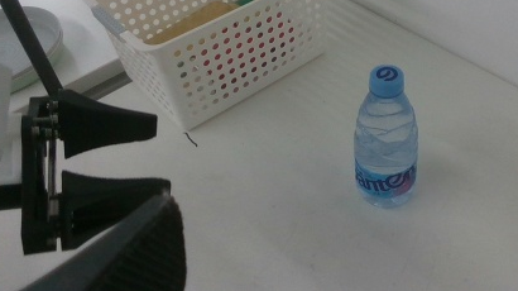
How far in front of the end effector tip, along its axis, is the bottle?
14.9 inches

Check whether the bottle lies right of the TCP.
Yep

